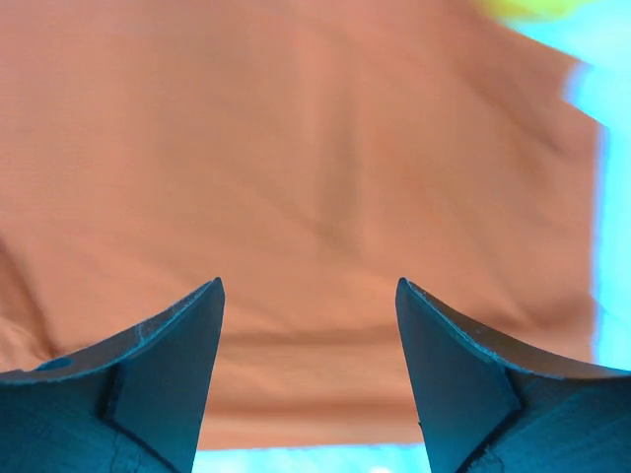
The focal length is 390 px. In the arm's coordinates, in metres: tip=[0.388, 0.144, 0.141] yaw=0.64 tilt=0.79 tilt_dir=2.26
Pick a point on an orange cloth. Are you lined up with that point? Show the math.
Orange cloth: at (306, 152)
Going straight down, the gripper lands at: (320, 253)
Gap right in the picture ≈ -0.009 m
Gap up in the picture ≈ 0.070 m
Picture right, in the arm's axes = (cos(yaw), sin(yaw)) = (cos(0.64), sin(0.64)) = (0.802, 0.597)
Picture up, in the arm's axes = (-sin(yaw), cos(yaw)) = (-0.597, 0.802)
Move = gap right × picture right + gap up × picture up = -0.009 × (0.802, 0.597) + 0.070 × (-0.597, 0.802) = (-0.049, 0.051) m
Target = tip + move = (0.388, 0.144) + (-0.049, 0.051) = (0.339, 0.195) m
Length of the move = √((-0.049)² + 0.051²) = 0.071 m
Lined up (within 0.02 m)? 0.071 ≥ 0.02, so no
